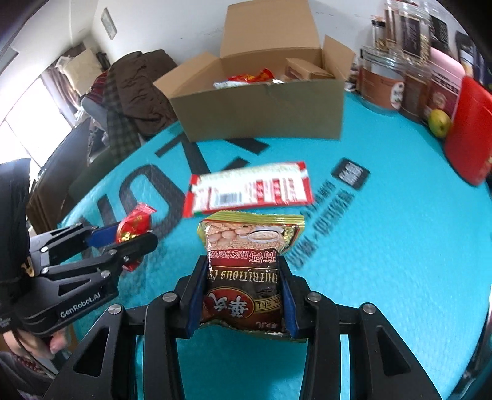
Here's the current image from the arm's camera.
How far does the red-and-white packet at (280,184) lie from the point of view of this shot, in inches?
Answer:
7.4 inches
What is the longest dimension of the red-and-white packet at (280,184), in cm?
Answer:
13.7 centimeters
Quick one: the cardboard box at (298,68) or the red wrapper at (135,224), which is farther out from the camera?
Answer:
The cardboard box
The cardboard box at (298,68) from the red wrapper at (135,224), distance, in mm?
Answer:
309 millimeters
